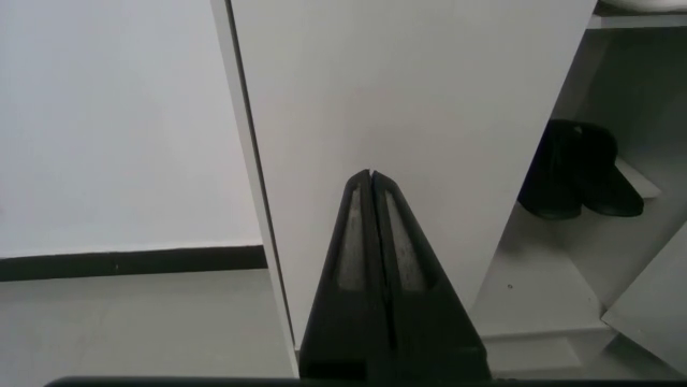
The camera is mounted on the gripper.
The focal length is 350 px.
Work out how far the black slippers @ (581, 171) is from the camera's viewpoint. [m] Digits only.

0.386

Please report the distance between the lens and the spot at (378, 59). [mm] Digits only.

201

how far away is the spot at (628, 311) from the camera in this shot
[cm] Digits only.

42.8

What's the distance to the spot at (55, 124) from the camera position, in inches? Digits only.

18.5

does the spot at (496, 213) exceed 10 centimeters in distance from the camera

yes

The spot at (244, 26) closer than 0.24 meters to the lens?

yes

